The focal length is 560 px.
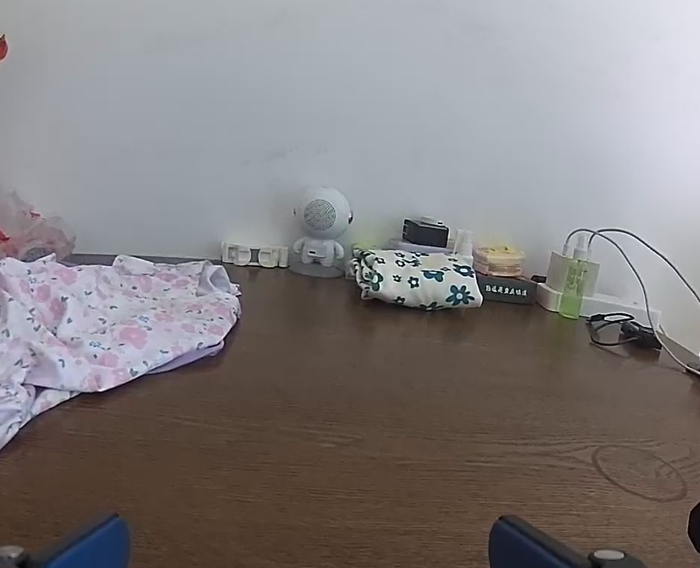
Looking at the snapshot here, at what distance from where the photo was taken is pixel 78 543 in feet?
0.321

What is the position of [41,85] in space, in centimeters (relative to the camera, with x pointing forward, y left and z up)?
(78.0, 49.6, 35.4)

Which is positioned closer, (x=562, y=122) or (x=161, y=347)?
(x=161, y=347)

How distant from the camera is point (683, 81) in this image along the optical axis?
2.757 feet

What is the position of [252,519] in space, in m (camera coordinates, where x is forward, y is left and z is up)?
(0.243, 0.046, -0.111)

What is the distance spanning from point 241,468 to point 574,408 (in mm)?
290

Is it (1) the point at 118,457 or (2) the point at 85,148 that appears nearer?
(1) the point at 118,457

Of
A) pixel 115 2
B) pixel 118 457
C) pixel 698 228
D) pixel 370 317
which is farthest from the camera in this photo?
pixel 698 228

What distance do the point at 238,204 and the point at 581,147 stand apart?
57.0 cm

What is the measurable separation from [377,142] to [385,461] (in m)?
0.623

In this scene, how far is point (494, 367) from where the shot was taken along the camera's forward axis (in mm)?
504

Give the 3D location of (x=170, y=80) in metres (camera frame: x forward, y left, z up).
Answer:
(0.801, 0.271, 0.330)

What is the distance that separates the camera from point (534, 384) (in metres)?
0.476

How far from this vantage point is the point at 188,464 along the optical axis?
0.282 metres

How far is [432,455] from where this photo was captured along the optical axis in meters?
0.327

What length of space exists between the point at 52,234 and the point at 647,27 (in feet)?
3.372

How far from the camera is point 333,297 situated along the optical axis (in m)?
0.686

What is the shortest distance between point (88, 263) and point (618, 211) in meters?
0.873

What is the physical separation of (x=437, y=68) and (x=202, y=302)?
0.546 m

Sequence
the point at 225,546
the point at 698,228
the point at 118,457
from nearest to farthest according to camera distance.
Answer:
the point at 225,546 → the point at 118,457 → the point at 698,228

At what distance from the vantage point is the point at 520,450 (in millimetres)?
346

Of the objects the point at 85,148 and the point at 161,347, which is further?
the point at 85,148

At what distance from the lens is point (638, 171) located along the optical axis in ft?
2.867
